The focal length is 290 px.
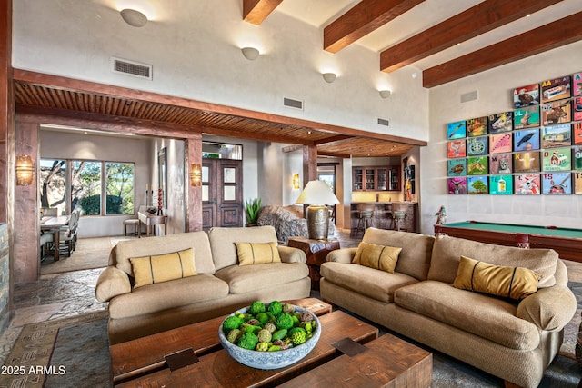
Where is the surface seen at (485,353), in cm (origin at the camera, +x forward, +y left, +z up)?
(189, -127, -104)

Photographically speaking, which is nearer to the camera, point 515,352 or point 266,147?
point 515,352

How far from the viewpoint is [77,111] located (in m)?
4.52

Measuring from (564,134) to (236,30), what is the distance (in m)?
5.96

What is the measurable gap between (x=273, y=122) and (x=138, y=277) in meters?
3.21

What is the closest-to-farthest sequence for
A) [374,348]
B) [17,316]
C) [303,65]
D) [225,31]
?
[374,348]
[17,316]
[225,31]
[303,65]

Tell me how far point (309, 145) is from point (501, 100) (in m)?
4.19

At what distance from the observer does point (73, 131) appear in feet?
28.6

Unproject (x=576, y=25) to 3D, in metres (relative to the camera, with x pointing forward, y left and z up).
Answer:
(4.52, -4.46, 2.62)

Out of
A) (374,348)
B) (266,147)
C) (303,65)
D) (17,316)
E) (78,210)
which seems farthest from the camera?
(266,147)

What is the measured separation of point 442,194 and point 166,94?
20.7ft

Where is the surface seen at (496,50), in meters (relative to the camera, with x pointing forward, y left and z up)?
(5.52, -3.92, 2.73)

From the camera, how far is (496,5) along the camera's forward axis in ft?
13.8

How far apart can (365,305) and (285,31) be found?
14.8 ft

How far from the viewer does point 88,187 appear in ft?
30.2

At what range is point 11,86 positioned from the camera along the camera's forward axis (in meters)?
3.11

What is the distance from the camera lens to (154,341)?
1703 mm

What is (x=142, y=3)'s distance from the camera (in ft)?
12.3

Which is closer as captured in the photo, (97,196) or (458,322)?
(458,322)

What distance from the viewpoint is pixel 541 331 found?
1801mm

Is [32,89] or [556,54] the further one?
[556,54]

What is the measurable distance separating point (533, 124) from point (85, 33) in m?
7.42

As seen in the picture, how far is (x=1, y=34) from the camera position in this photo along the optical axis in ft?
9.35
